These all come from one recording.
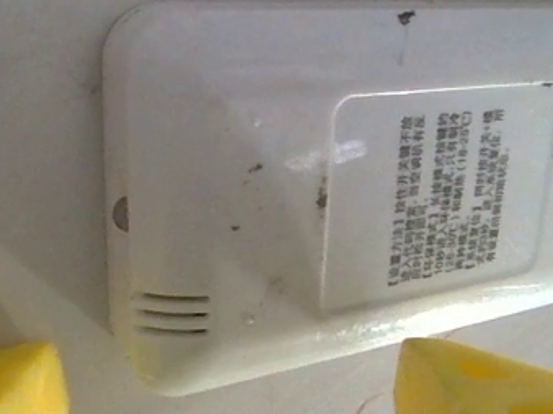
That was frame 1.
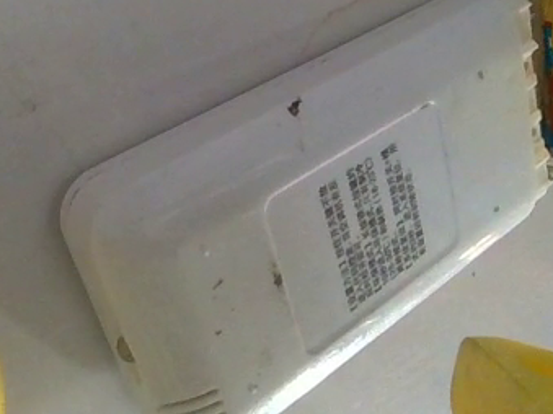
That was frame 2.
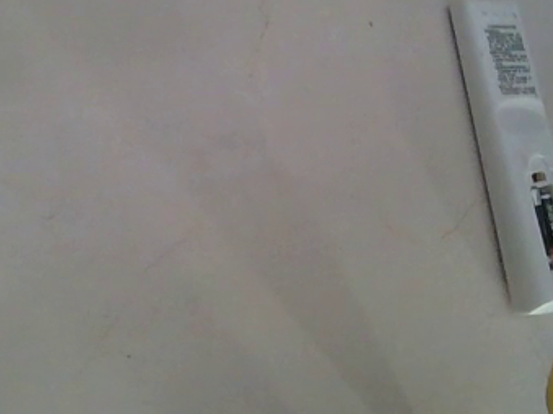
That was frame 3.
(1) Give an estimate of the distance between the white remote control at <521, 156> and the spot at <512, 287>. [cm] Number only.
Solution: 7
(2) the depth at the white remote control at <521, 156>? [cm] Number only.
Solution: 37
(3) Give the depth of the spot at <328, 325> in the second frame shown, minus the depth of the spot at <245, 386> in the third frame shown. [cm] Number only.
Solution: -17
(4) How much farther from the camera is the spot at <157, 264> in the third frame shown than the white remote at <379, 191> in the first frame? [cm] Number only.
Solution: 18
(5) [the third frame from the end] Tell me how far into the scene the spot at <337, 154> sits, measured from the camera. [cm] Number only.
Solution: 8
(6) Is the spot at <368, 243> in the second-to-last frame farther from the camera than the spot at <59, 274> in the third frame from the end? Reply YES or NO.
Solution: YES
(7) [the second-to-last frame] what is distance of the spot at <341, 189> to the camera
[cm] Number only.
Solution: 11
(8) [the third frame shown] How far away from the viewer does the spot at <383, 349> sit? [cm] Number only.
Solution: 33
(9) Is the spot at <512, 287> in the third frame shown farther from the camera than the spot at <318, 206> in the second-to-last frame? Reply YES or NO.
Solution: YES
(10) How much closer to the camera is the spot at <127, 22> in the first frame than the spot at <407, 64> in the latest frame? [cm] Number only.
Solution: 28
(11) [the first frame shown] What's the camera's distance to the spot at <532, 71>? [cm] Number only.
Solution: 10
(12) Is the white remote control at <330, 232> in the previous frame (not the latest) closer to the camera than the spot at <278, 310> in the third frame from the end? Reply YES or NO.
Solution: NO
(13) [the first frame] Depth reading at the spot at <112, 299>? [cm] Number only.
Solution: 9
